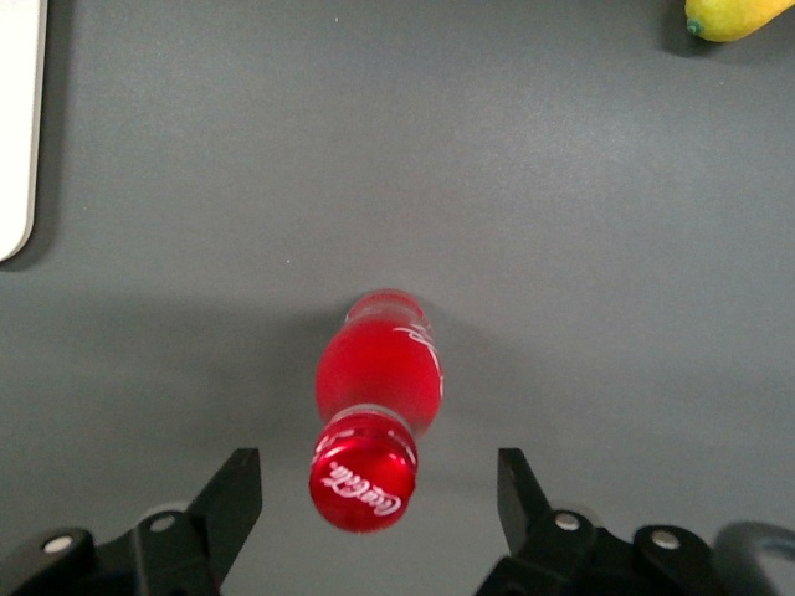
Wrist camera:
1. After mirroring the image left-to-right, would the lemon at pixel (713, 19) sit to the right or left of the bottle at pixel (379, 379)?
Left.
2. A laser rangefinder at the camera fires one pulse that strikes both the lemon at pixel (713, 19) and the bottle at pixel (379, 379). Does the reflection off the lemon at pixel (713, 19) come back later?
Yes.
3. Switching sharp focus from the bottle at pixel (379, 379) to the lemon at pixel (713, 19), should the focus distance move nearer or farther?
Farther.
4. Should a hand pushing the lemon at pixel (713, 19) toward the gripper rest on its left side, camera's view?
No.
